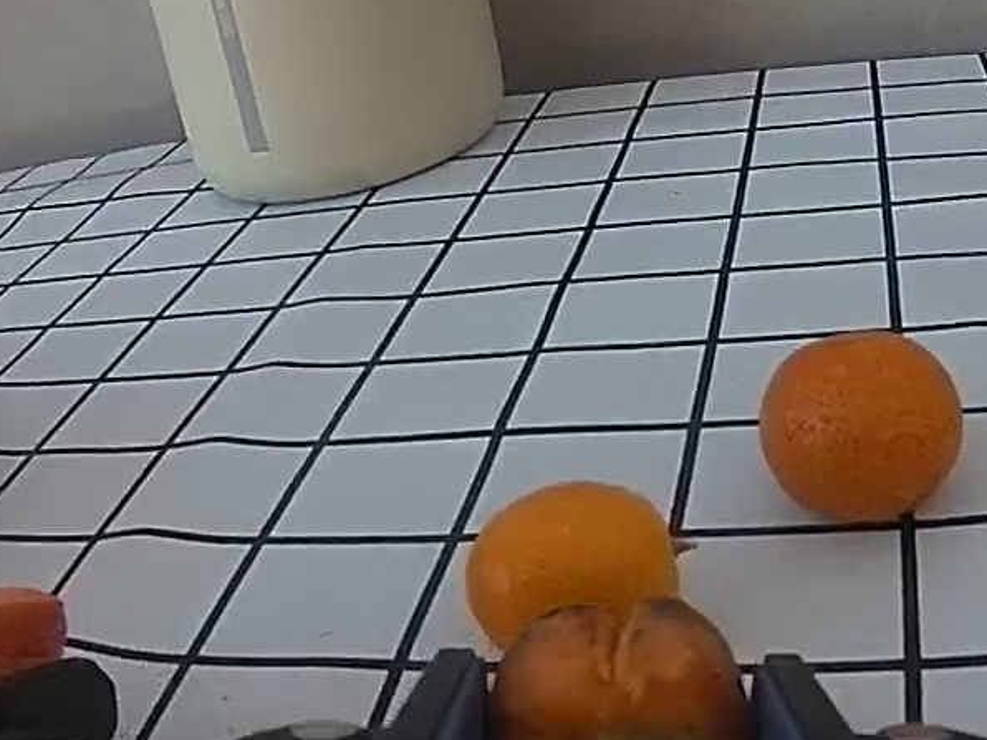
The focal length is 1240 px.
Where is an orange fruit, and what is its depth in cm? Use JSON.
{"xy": [563, 547], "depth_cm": 20.5}
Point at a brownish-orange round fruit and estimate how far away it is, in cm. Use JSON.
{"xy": [618, 725], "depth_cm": 12.7}
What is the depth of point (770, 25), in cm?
53.1
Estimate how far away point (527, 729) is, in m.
0.130
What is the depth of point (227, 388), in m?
0.340
